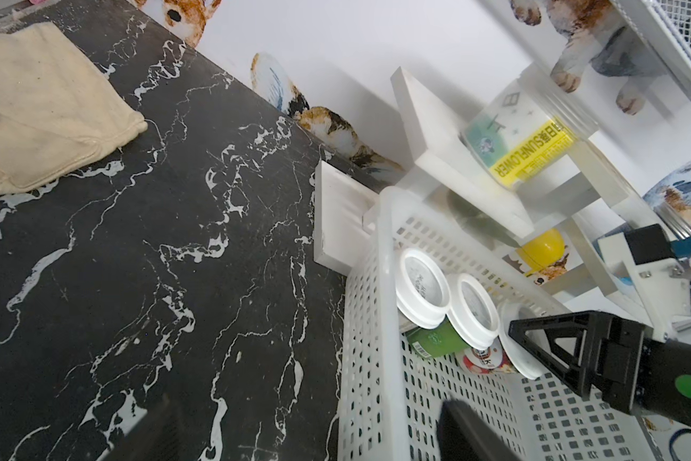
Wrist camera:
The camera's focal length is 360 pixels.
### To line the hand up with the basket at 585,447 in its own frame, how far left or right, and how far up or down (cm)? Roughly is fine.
right 29, down 29

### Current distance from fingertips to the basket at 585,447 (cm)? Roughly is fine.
45

